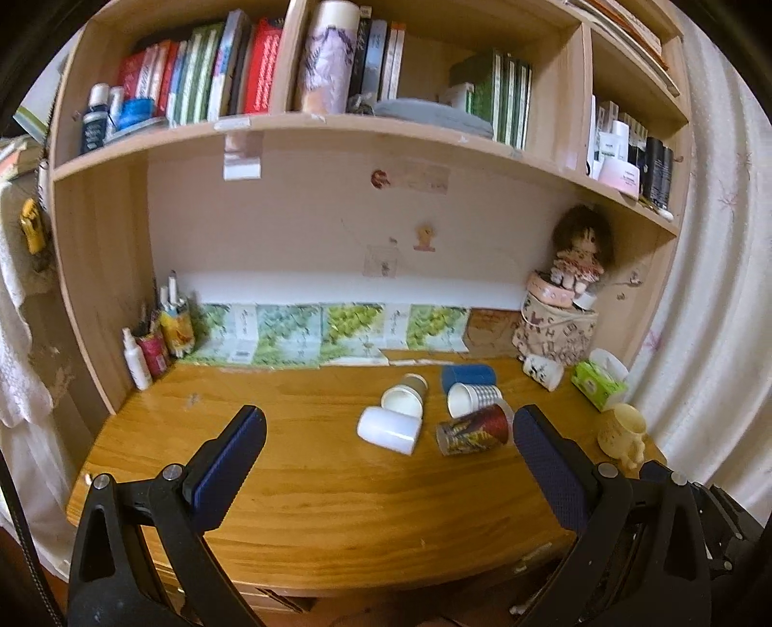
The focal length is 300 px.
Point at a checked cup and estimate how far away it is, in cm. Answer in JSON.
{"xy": [473, 398], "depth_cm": 48.5}
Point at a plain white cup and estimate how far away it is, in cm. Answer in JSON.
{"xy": [389, 429], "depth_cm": 42.4}
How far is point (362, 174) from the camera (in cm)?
54.5
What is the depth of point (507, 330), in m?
0.789
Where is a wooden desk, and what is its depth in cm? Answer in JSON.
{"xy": [314, 492], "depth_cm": 35.9}
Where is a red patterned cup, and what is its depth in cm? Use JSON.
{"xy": [475, 429], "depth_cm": 41.9}
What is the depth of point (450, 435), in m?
0.418
